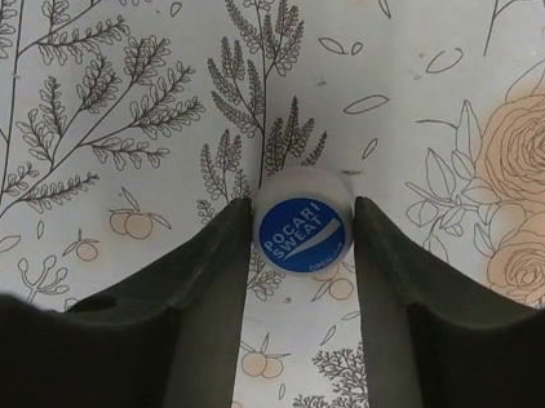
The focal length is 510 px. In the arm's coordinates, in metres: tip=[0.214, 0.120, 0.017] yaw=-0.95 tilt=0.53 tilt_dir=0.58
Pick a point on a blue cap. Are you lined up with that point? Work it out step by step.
Blue cap: pixel (302, 235)
Spot straight below the gripper: (301, 208)
Gap right in the picture ≈ 0.000 m
Gap up in the picture ≈ -0.001 m
Picture right, in the arm's axes = (cos(yaw), sin(yaw)) = (cos(-0.95), sin(-0.95)) = (0.582, -0.813)
Picture up, in the arm's axes = (-sin(yaw), cos(yaw)) = (0.813, 0.582)
Move = gap right × picture right + gap up × picture up = 0.000 × (0.582, -0.813) + (-0.001) × (0.813, 0.582) = (-0.001, -0.001) m
Target = tip + move = (0.214, 0.120) + (-0.001, -0.001) = (0.213, 0.119) m
Distance to move = √((-0.001)² + (-0.001)²) = 0.001 m
Lined up (within 0.02 m)? 0.001 < 0.02, so yes
